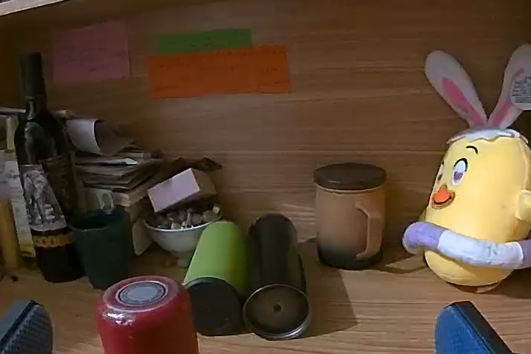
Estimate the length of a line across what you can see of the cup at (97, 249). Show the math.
Real size ≈ 6.8 cm
Edges: (77, 254), (132, 242)
Size in the image = √((132 - 77)² + (254 - 242)²) = 56 px
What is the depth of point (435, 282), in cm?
50.3
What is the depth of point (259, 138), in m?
0.636
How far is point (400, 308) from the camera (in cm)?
45.8
